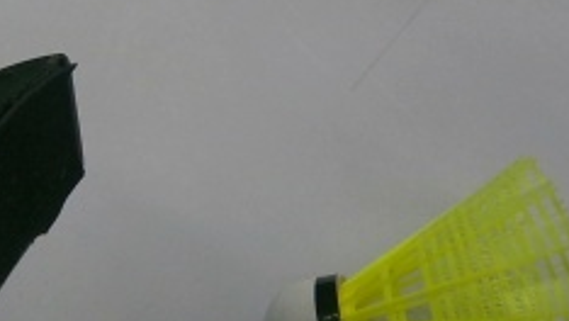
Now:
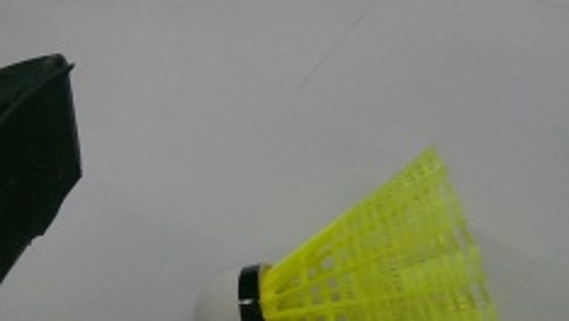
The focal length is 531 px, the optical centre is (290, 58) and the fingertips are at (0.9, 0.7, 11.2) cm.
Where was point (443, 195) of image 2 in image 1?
[551, 213]
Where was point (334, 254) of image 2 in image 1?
[422, 270]
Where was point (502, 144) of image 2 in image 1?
out of view
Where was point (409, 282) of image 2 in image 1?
[514, 307]
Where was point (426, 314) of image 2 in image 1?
out of view
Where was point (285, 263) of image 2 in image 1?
[363, 277]
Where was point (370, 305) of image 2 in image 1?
out of view
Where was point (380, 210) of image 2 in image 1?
[474, 225]
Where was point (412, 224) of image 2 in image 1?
[515, 243]
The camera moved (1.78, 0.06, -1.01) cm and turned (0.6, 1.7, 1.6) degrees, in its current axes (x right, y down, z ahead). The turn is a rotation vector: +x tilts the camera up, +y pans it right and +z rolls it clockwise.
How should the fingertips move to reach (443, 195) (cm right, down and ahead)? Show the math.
Same point in image 1: (551, 213)
Lens distortion: small
Without the rotation = (551, 213) rotated by (-0.6, -1.7, -1.6) degrees = (537, 210)
Parallax in x = 537 - 443 = 94 px
Pixels from centre = 537 - 290 = 247 px
Depth = (focal length * move right - pixels from centre * move ahead) / parallax = (531 * 1.78 - 247 * (-1.01)) / 94 = (945.18 - (-249.47)) / 94 = 1194.65 / 94 = 12.7 cm
Right of the camera = (x - centre x) * depth / focal length = (443 - 290) * 12.7 / 531 = 3.7 cm
Down from the camera = (y - centre y) * depth / focal length = (195 - 58) * 12.7 / 531 = 3.3 cm
From the fingertips = (right, down, depth) - fingertips = (3.7, 3.3, 12.7) - (0.9, 0.7, 11.2) = (2.8, 2.6, 1.5) cm
Between the fingers? no
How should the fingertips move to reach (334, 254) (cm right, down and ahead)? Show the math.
Same point in image 1: (422, 270)
Lens distortion: small
Without the rotation = (422, 270) rotated by (-0.6, -1.7, -1.6) degrees = (412, 271)
Parallax in x = 412 - 334 = 78 px
Pixels from centre = 412 - 290 = 122 px
Depth = (focal length * move right - pixels from centre * move ahead) / parallax = (531 * 1.78 - 122 * (-1.01)) / 78 = (945.18 - (-123.22)) / 78 = 1068.4 / 78 = 13.7 cm
Right of the camera = (x - centre x) * depth / focal length = (334 - 290) * 13.7 / 531 = 1.1 cm
Down from the camera = (y - centre y) * depth / focal length = (254 - 58) * 13.7 / 531 = 5.1 cm
From the fingertips = (right, down, depth) - fingertips = (1.1, 5.1, 13.7) - (0.9, 0.7, 11.2) = (0.2, 4.4, 2.5) cm
Between the fingers? no
